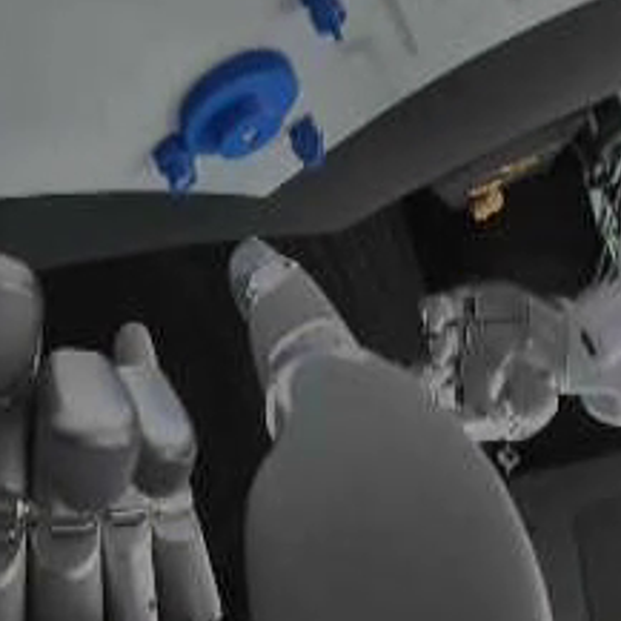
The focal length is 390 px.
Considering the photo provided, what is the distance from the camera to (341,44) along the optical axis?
0.611 feet

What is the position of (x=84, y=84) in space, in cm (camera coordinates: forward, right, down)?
(12.1, -7.9, -7.2)

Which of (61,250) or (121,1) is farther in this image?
(61,250)

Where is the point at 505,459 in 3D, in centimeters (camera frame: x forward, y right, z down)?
(290.4, 163.3, 88.7)

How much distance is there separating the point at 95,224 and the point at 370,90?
0.654ft

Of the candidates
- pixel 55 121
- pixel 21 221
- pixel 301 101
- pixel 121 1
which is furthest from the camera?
pixel 301 101

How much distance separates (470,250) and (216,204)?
2.757 m

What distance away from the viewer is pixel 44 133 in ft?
0.418

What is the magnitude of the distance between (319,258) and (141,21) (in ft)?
4.018

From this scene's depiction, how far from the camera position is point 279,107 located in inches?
7.26

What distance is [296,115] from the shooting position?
24.0cm

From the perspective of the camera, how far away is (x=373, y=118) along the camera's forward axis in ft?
1.035

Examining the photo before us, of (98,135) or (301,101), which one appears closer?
(98,135)

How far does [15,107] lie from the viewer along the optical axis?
0.349 ft

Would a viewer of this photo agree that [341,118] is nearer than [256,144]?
No

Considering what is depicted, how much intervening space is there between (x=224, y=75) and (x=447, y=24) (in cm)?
12.9

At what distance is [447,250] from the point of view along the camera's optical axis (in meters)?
2.829

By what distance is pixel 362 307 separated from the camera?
1.567 metres

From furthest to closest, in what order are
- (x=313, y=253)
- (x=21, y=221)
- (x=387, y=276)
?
1. (x=387, y=276)
2. (x=313, y=253)
3. (x=21, y=221)

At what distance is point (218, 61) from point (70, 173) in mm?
83

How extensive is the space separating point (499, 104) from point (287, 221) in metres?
0.285

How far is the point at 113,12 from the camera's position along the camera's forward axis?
0.333 ft

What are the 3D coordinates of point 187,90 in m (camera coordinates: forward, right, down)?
(0.161, -0.051, -0.082)
